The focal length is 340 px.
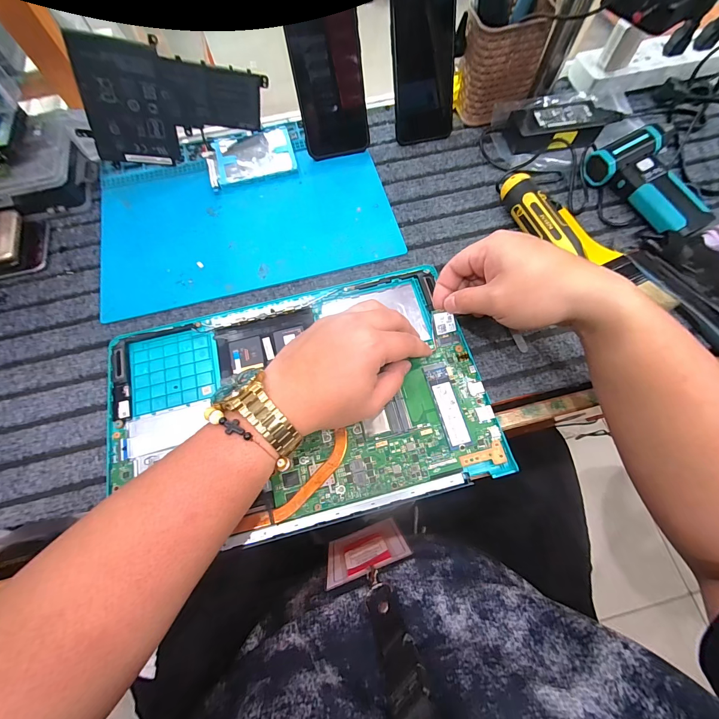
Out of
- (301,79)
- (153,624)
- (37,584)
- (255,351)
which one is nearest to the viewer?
(37,584)

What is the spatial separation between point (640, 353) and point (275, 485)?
308 mm

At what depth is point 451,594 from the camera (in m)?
0.305

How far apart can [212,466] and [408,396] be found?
0.594 ft

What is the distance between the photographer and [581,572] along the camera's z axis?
0.439 m

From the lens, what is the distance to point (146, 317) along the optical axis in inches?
14.98

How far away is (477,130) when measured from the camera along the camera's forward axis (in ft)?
1.532

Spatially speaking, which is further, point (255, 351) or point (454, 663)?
point (255, 351)

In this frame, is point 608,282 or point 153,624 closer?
point 153,624

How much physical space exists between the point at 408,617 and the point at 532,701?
0.366 feet

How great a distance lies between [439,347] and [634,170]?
32.0cm

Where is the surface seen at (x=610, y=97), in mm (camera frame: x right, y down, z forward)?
(349, -364, 475)

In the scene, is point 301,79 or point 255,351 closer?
point 255,351

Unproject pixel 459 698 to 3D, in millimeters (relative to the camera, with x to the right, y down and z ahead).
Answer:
(66, 224, 225)

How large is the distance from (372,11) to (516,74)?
21.5 cm

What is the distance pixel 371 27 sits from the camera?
470 mm

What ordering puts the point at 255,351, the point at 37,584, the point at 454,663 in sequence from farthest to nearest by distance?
1. the point at 255,351
2. the point at 454,663
3. the point at 37,584

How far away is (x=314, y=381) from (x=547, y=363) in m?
0.244

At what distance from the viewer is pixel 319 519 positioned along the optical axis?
29.2cm

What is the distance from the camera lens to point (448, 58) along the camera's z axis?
0.413 metres

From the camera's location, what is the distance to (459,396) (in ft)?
1.080

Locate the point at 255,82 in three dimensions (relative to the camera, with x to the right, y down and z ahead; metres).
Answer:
(-0.129, -0.342, 0.422)

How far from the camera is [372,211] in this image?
420 millimetres
